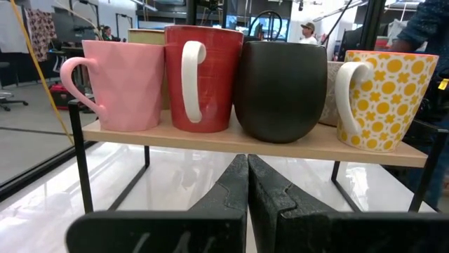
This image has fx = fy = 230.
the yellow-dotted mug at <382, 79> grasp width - 8.8 cm
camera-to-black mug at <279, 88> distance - 23.1 cm
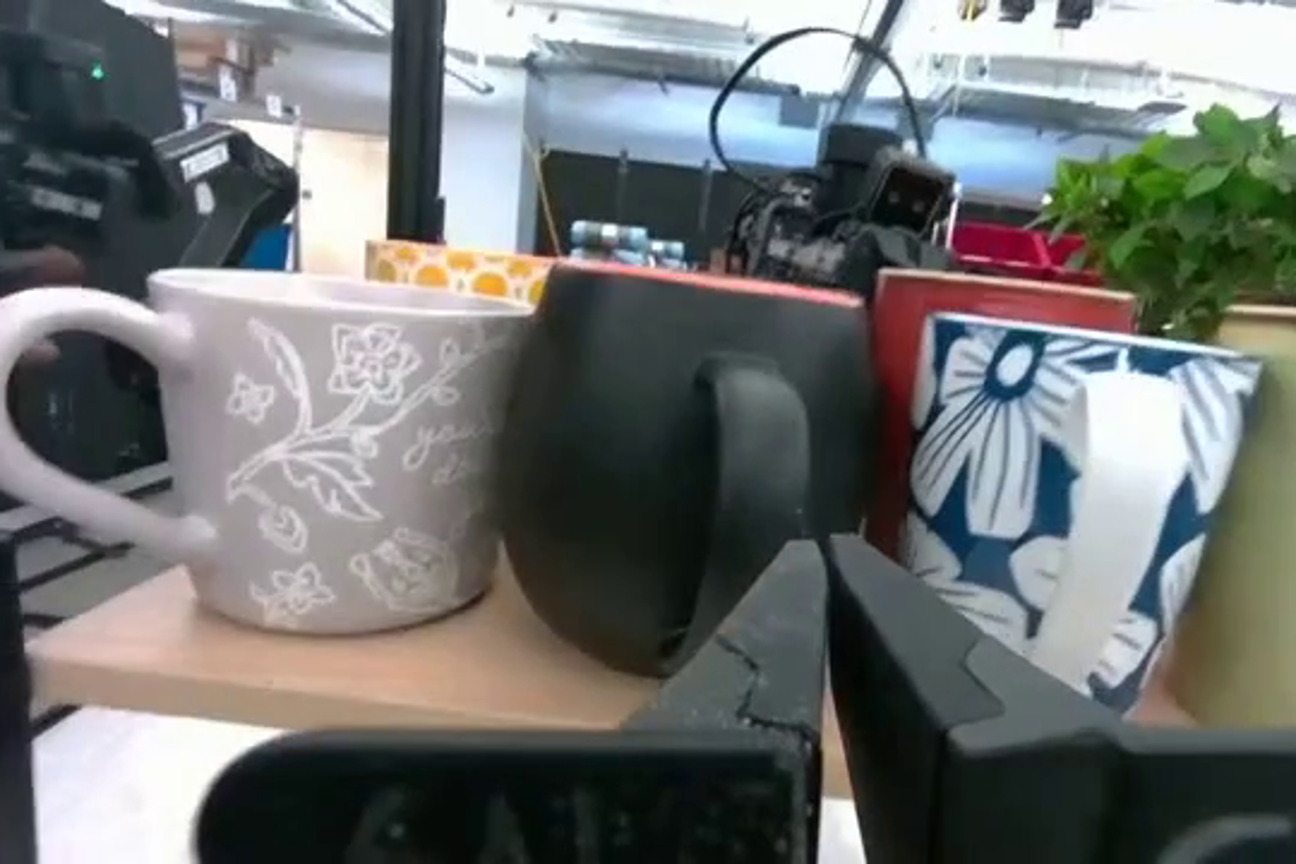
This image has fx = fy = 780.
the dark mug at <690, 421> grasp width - 9.4 cm
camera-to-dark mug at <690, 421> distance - 16.9 cm
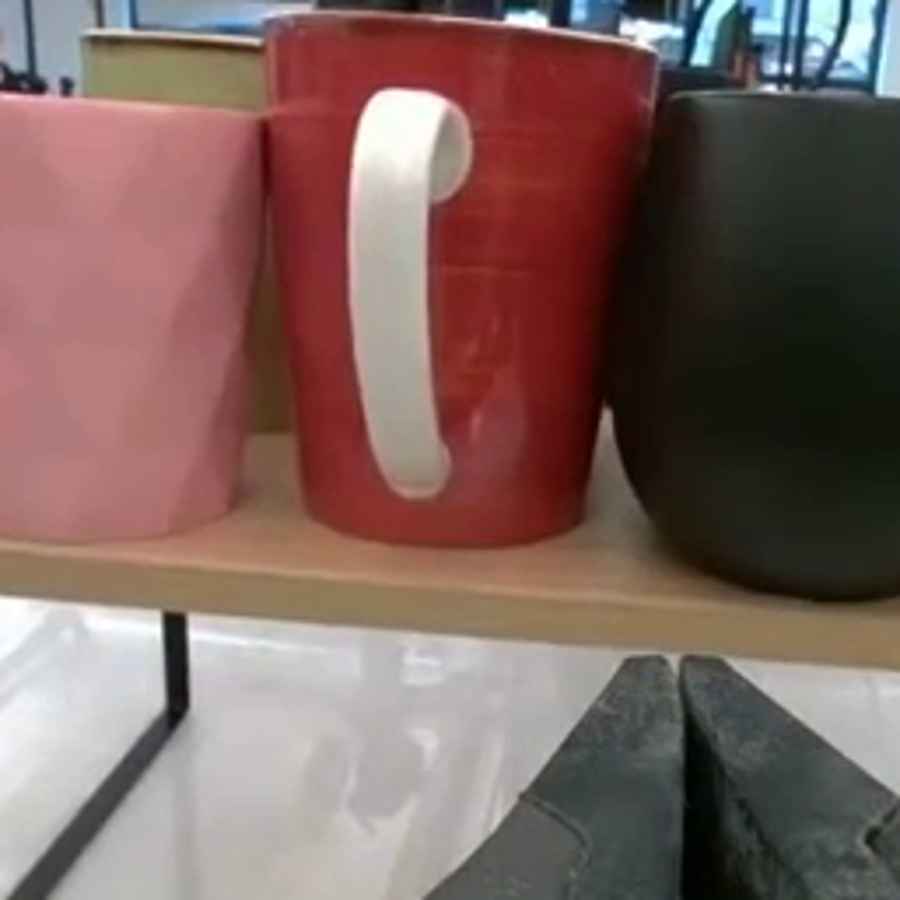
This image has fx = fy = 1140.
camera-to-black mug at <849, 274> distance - 22.9 cm
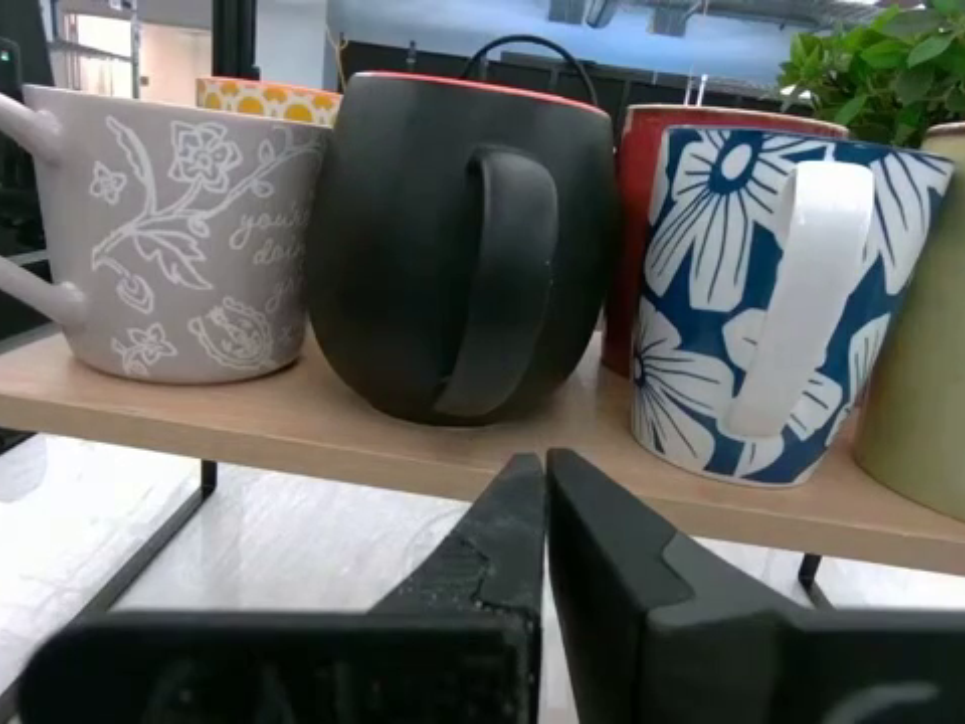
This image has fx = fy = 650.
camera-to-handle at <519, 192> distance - 15.2 cm
